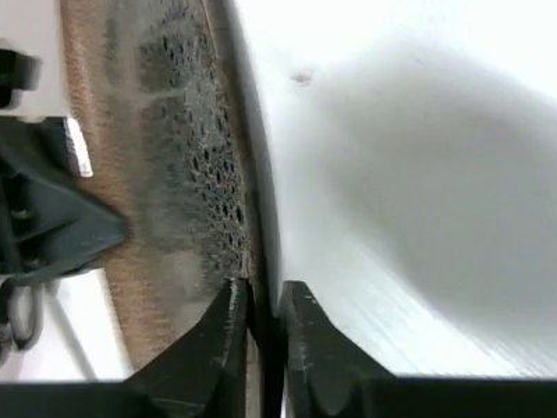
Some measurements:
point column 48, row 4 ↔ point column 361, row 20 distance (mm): 385
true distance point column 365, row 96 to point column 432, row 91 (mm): 47
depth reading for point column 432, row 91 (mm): 304
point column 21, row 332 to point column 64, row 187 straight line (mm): 166
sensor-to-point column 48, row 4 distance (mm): 571
